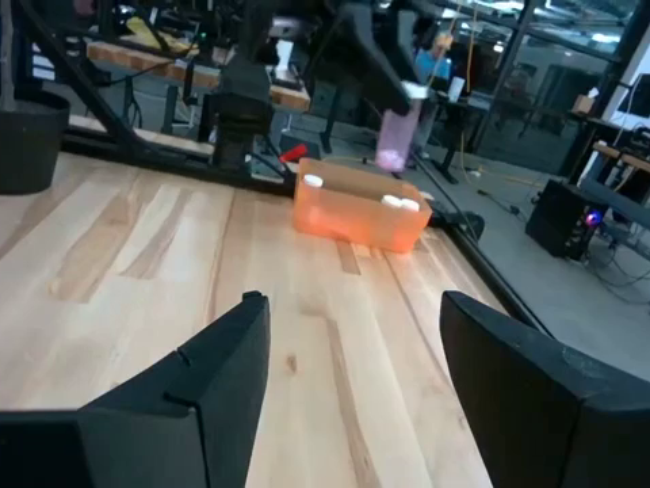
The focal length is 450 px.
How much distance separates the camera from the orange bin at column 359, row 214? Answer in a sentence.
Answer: It's 0.575 m away.
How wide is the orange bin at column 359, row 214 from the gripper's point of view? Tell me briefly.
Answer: 0.182 m or so.
